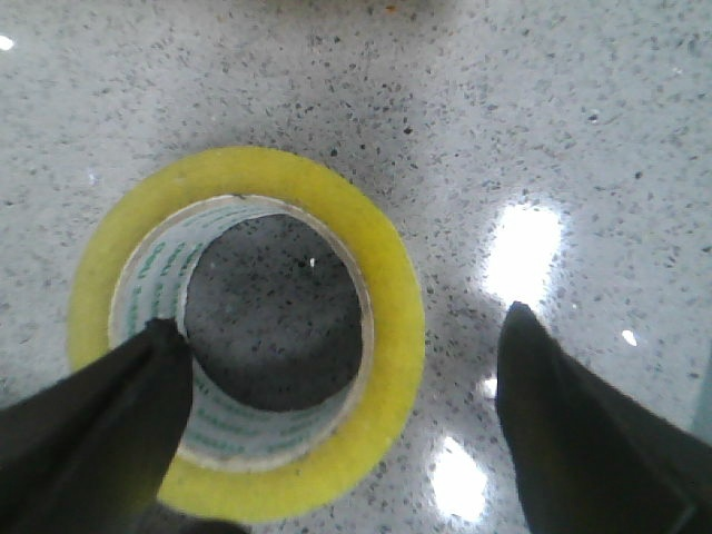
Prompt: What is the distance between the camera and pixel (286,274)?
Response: 8.4 inches.

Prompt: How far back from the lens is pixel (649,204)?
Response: 7.7 inches.

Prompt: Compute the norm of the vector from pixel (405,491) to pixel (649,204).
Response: 5.4 inches.

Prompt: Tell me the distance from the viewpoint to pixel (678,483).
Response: 2.6 inches.

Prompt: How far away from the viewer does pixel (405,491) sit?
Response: 8.0 inches.

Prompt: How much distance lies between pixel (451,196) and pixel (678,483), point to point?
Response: 5.7 inches.

